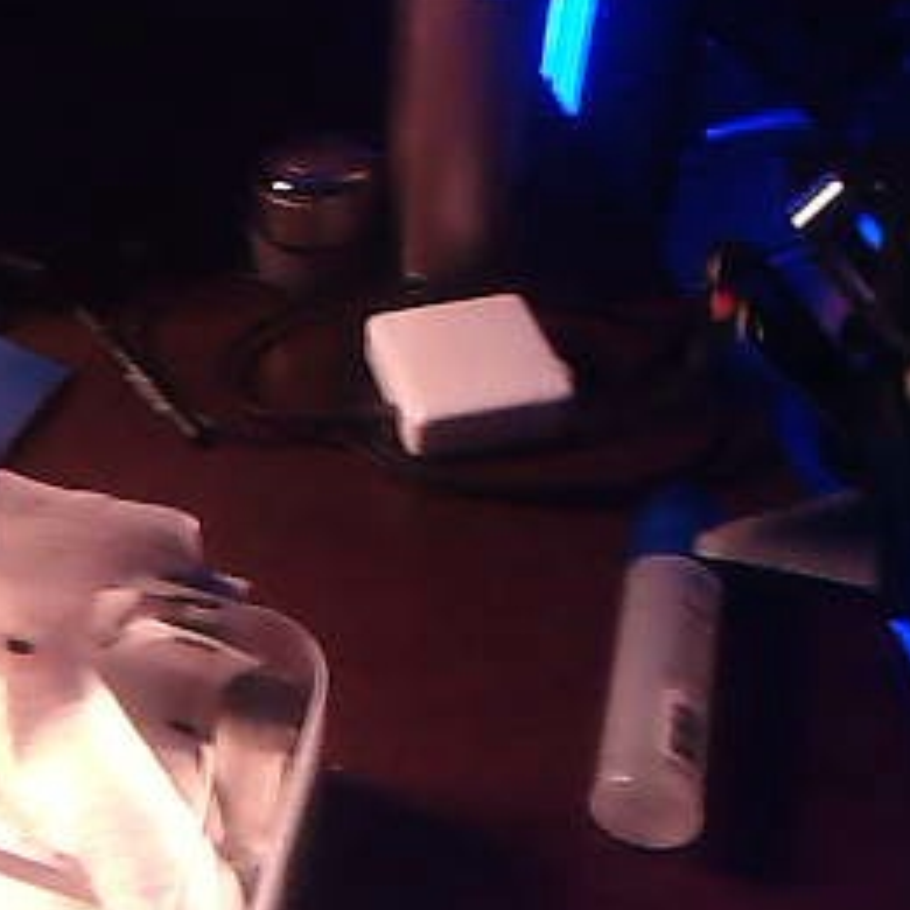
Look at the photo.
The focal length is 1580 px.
If a tool sweeps the bottle at x=656, y=698 leftward in the camera image, does the bottle at x=656, y=698 get closer to the flat white block at x=474, y=372? Return JSON. -> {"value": "yes"}
Hooking the bottle at x=656, y=698 and towing it rightward across the picture would take it which way, away from the centre or toward the centre? Return JSON. -> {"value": "away from the centre"}
